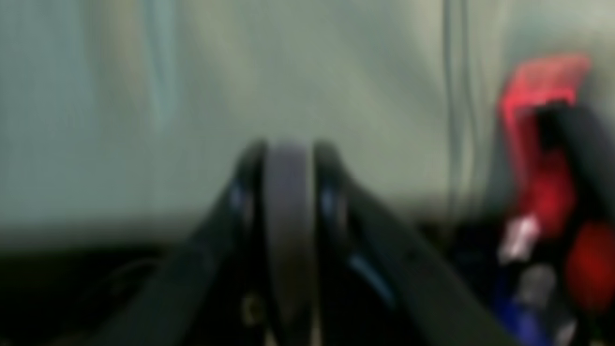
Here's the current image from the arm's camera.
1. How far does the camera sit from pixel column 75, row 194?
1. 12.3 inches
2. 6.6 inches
2
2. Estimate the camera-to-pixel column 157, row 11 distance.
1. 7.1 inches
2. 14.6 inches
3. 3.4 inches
1
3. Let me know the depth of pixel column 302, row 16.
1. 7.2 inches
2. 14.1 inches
1
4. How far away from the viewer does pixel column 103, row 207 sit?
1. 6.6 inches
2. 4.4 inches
1
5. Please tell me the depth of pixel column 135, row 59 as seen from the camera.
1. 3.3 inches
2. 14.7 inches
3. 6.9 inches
3
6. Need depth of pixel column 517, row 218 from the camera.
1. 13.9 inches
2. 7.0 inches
2
